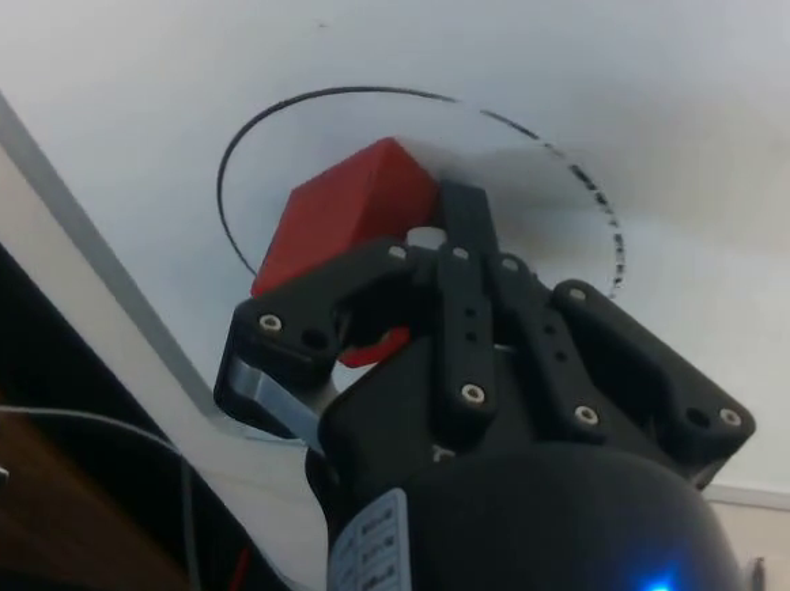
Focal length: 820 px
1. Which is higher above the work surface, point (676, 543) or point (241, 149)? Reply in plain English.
The one that's higher is point (676, 543).
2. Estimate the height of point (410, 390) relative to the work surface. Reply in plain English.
Relative to the work surface, the height of point (410, 390) is 11.8 cm.
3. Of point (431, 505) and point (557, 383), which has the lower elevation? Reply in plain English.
The one that's lower is point (557, 383).
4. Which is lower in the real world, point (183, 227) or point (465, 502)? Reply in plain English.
Of point (183, 227) and point (465, 502), point (183, 227) is lower.
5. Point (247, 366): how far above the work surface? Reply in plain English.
Relative to the work surface, the height of point (247, 366) is 11.9 cm.
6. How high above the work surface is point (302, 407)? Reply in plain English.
Relative to the work surface, the height of point (302, 407) is 12.4 cm.
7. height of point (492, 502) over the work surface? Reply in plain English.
Relative to the work surface, the height of point (492, 502) is 14.5 cm.
